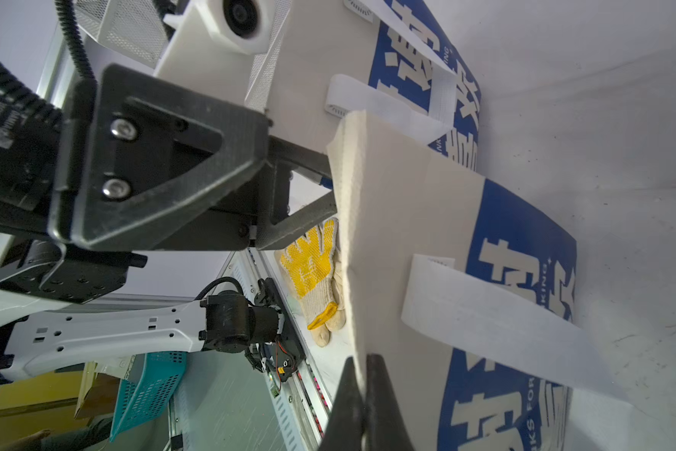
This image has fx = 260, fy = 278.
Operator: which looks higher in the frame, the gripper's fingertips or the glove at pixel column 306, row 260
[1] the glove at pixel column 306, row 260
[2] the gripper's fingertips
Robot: [1] the glove at pixel column 306, row 260
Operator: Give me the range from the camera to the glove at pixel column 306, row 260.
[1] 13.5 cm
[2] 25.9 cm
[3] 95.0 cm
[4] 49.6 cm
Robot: [4] 49.6 cm
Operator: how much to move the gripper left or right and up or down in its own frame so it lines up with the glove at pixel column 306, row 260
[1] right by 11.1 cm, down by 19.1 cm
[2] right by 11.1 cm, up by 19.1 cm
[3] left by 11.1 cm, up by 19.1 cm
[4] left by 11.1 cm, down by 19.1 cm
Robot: [4] left by 11.1 cm, down by 19.1 cm
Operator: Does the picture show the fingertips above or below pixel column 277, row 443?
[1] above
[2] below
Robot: [1] above
